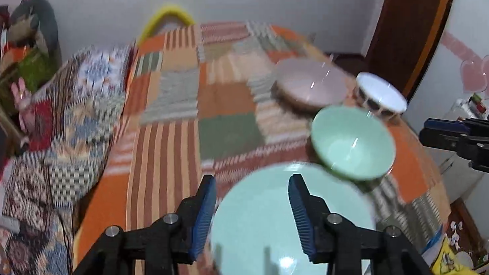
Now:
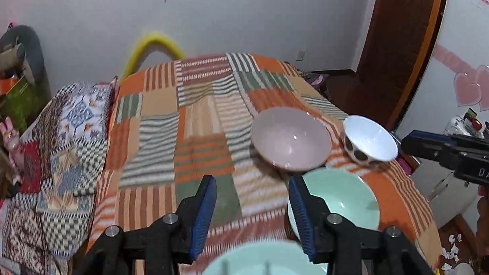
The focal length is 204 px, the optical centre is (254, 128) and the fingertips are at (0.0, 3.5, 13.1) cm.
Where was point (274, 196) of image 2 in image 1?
[296, 128]
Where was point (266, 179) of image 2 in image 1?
[288, 115]
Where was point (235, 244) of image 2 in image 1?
[258, 170]
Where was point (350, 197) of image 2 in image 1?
[363, 136]
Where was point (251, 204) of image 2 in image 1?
[274, 135]
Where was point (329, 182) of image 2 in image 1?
[343, 121]
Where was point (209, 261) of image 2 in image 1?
[232, 186]
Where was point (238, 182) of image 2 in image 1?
[260, 117]
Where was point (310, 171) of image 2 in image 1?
[328, 106]
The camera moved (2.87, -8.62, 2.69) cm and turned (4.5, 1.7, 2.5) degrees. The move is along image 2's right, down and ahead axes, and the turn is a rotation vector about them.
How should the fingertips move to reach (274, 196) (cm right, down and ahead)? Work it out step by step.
In image 1: (296, 128)
Lens distortion: small
Without the rotation = (296, 128) rotated by (-4.5, -1.7, -2.5) degrees = (290, 142)
Shift in y = 142 − 196 = -54 px
Pixels from centre = 142 − 128 = 14 px
Depth = (focal length × move down − pixels from centre × move ahead) / shift = (204 × (-8.62) − 14 × 2.69) / (-54) = (-1758.48 − 37.66) / (-54) = -1796.14 / (-54) = 33.3 cm
Right of the camera ≈ 3.4 cm
Down from the camera ≈ 11.5 cm
Offset = (right, down, depth) − fingertips = (3.4, 11.5, 33.3) − (0.0, 3.5, 13.1) = (3.4, 8.0, 20.2) cm
Between the fingers? no
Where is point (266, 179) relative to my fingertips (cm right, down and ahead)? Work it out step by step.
In image 1: (288, 115)
Lens distortion: small
Without the rotation = (288, 115) rotated by (-4.5, -1.7, -2.5) degrees = (281, 130)
Shift in y = 130 − 179 = -49 px
Pixels from centre = 130 − 128 = 2 px
Depth = (focal length × move down − pixels from centre × move ahead) / shift = (204 × (-8.62) − 2 × 2.69) / (-49) = (-1758.48 − 5.38) / (-49) = -1763.86 / (-49) = 36.0 cm
Right of the camera ≈ 2.2 cm
Down from the camera ≈ 9.3 cm
Offset = (right, down, depth) − fingertips = (2.2, 9.3, 36.0) − (0.0, 3.5, 13.1) = (2.2, 5.8, 22.9) cm
Between the fingers? no
